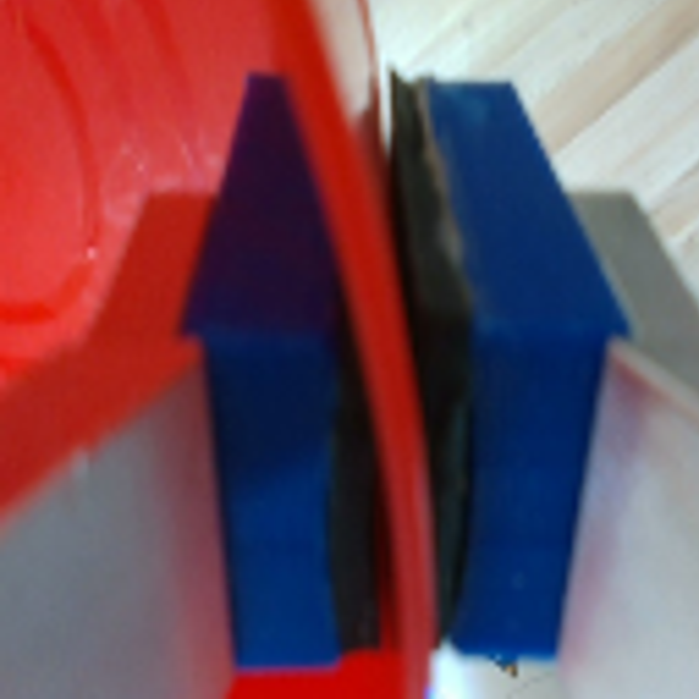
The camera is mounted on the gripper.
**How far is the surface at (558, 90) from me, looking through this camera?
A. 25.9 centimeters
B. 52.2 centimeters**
B. 52.2 centimeters

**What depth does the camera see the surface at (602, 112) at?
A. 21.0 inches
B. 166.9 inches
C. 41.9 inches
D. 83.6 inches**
A. 21.0 inches

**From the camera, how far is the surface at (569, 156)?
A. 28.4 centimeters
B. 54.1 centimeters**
B. 54.1 centimeters

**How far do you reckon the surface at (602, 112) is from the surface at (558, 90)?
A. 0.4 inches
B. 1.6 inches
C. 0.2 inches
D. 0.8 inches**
B. 1.6 inches

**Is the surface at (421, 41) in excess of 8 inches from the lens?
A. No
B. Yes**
B. Yes

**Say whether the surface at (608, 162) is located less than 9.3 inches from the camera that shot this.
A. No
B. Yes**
A. No

